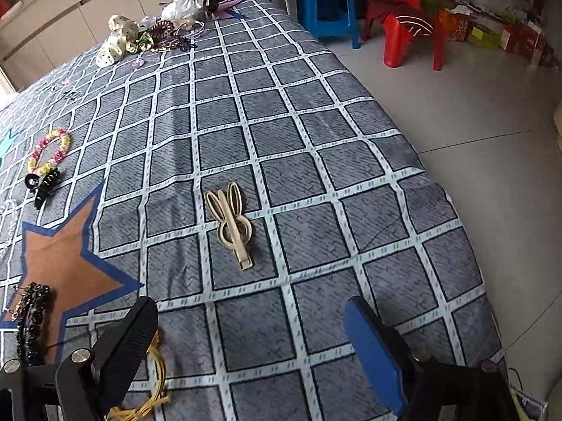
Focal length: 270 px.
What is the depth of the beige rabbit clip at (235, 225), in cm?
15.9
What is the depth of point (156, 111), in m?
0.223
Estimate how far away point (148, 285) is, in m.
0.144
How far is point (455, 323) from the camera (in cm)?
10.3
